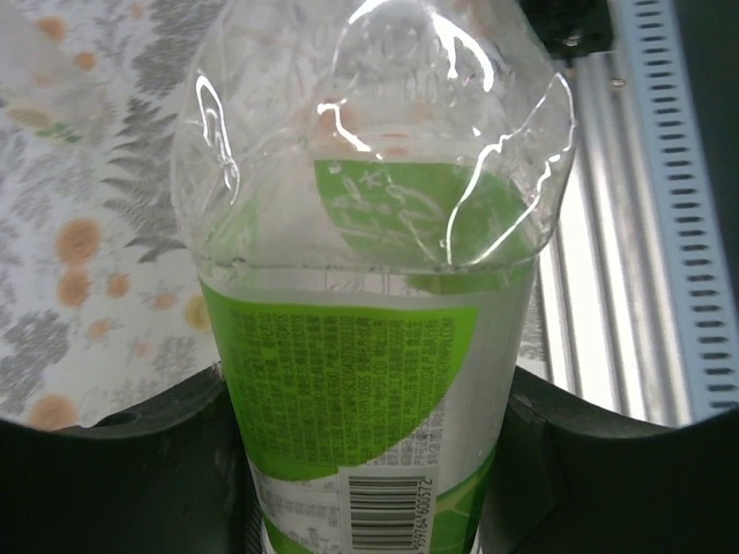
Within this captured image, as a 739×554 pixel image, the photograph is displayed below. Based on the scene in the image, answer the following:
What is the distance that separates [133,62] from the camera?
41.2 centimetres

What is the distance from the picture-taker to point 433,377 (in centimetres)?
6.9

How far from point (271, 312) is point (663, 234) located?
35.7 centimetres

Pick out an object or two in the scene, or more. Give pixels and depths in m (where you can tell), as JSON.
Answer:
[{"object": "rail", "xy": [647, 231], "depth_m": 0.333}, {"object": "clear bottle", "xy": [358, 381]}]

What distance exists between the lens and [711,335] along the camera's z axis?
314mm

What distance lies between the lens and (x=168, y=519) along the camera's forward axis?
0.213 ft

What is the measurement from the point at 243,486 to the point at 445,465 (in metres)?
0.044

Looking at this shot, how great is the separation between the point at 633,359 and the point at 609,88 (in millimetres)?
214

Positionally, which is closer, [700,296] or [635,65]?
[700,296]

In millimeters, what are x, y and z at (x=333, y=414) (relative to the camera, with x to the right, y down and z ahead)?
(-5, 22, 72)

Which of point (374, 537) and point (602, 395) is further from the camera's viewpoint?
point (602, 395)

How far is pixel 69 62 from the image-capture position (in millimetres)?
388

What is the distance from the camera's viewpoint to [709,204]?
0.332 meters

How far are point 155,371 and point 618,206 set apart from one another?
1.237 ft

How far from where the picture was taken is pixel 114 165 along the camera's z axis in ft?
1.285

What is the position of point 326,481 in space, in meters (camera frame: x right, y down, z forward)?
(-0.007, 0.036, 0.080)

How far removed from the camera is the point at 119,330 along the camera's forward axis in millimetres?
360

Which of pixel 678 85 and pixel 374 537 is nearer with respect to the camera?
pixel 374 537
